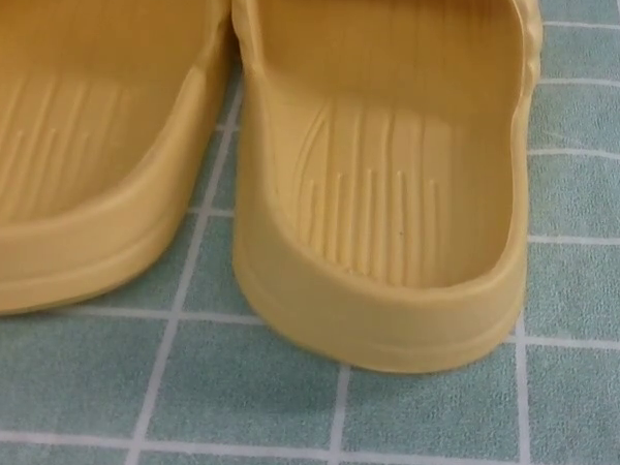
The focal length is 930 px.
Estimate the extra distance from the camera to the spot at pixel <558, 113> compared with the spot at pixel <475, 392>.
Roughly 7.7 cm

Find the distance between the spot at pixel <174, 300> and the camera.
Roughly 27.1 cm

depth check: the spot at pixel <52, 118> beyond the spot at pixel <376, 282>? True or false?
True

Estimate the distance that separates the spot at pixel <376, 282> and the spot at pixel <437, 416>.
Roughly 4.1 cm

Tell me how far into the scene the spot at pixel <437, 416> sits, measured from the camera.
Roughly 24.2 cm

